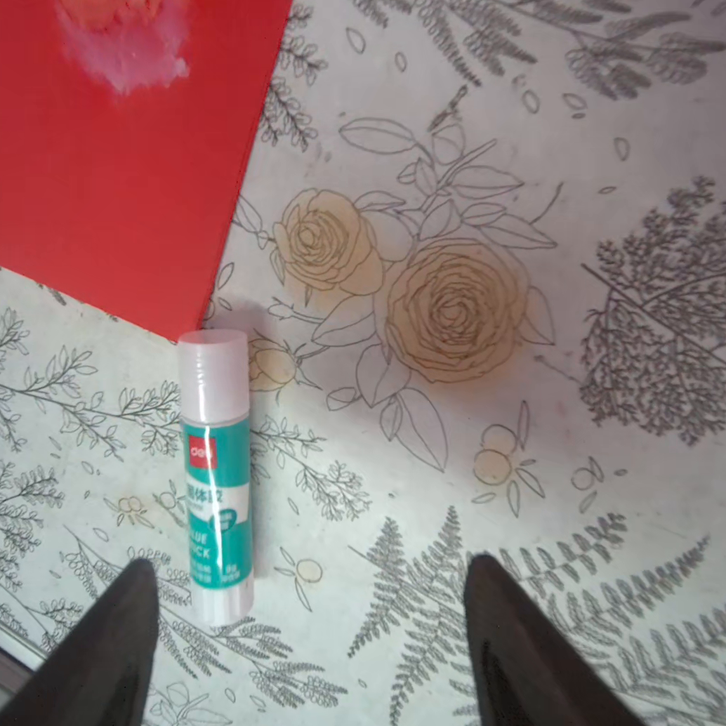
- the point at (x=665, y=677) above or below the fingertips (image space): below
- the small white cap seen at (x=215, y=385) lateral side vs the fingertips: left
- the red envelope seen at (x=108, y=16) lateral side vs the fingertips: left
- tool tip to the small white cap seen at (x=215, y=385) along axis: 4.4 centimeters
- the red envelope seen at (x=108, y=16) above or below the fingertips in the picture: above
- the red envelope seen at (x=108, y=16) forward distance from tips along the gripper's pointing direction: 9.3 centimeters
